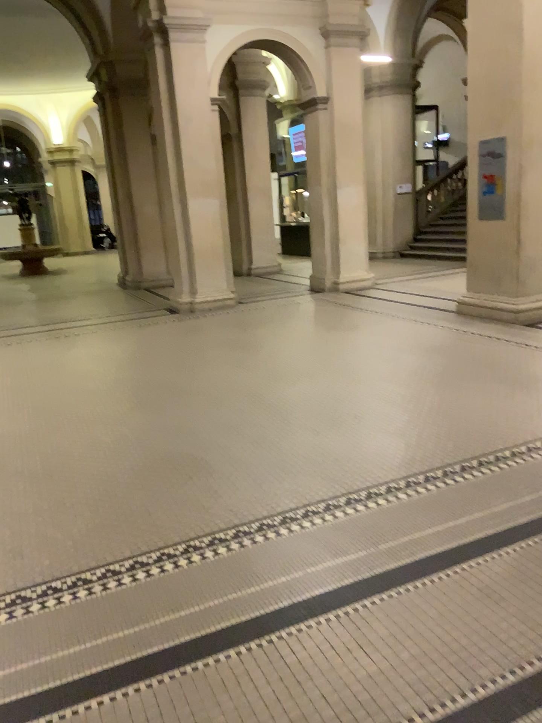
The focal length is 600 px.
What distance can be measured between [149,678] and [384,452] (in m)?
2.06

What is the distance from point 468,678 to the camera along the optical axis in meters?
1.92

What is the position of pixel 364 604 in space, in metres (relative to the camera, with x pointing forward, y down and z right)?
(2.32, 0.97, 0.37)

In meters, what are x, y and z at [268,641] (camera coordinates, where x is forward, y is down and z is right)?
(2.16, 1.04, -0.01)

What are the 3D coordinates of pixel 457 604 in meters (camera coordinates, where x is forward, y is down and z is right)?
(2.28, 0.95, 0.71)

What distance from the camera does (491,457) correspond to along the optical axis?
3488 mm

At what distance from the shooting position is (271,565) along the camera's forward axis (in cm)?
261

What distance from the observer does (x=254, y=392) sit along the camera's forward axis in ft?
16.4

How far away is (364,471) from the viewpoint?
3.46m

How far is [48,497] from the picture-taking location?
342cm

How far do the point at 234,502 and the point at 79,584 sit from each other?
917 mm

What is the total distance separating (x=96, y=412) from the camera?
4801 millimetres

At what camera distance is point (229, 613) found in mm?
2326

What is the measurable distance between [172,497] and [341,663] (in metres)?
1.52

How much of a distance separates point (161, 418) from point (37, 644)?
2419 mm

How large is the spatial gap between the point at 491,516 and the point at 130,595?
1.69m

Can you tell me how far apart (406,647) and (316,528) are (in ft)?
2.83

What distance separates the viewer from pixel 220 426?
170 inches
